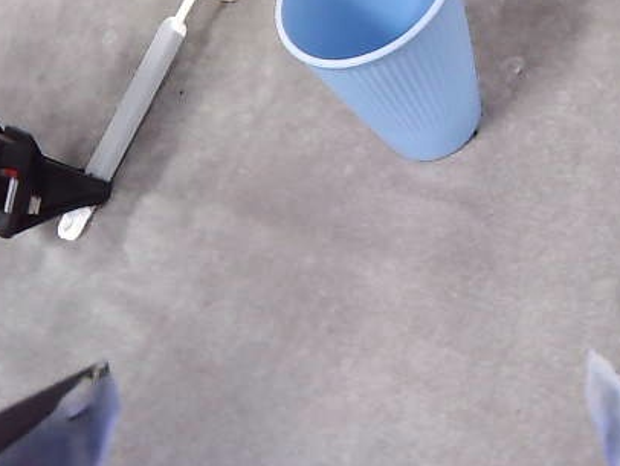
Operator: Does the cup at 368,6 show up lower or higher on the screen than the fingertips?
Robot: Higher.
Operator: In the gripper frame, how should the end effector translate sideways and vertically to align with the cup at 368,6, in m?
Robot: 0.006 m to the right; 0.060 m up.
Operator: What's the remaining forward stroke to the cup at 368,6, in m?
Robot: About 0.257 m.
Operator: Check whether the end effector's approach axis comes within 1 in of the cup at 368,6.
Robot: No.
